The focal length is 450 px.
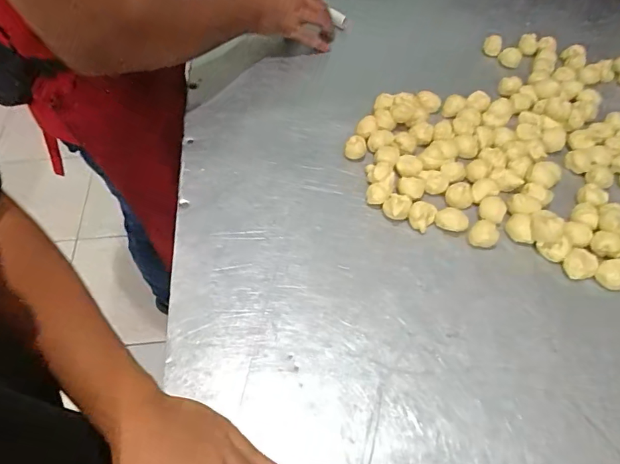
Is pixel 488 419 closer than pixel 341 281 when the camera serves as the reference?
Yes

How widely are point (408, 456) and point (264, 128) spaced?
432 millimetres

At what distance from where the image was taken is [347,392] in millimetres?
409

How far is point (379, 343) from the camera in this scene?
43.5cm

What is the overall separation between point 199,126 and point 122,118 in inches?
6.27

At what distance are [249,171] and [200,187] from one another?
0.063 m

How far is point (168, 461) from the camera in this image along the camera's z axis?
332 millimetres

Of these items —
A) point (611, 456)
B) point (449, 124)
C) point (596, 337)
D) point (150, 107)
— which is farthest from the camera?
point (150, 107)

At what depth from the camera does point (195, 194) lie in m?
0.542

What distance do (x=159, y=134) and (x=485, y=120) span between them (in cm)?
47.6

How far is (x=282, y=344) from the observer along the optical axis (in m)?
0.434

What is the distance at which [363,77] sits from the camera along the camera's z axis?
1.118 metres

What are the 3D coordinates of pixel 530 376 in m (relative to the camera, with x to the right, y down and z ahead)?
(0.207, 0.136, 0.420)

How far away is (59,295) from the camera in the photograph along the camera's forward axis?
1.184ft

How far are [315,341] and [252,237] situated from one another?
0.140 meters

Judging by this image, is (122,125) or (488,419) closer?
(488,419)

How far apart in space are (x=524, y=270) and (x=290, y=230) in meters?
0.260

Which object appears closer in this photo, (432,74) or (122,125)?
(122,125)

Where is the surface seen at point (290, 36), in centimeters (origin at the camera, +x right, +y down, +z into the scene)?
(-2.9, -29.9, 68.2)

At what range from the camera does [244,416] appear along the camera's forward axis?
1.307ft

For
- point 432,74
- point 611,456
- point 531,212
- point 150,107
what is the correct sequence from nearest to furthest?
point 611,456
point 531,212
point 150,107
point 432,74

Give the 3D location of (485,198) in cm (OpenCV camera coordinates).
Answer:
(20.5, -3.9, 52.2)

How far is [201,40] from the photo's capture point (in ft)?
1.880
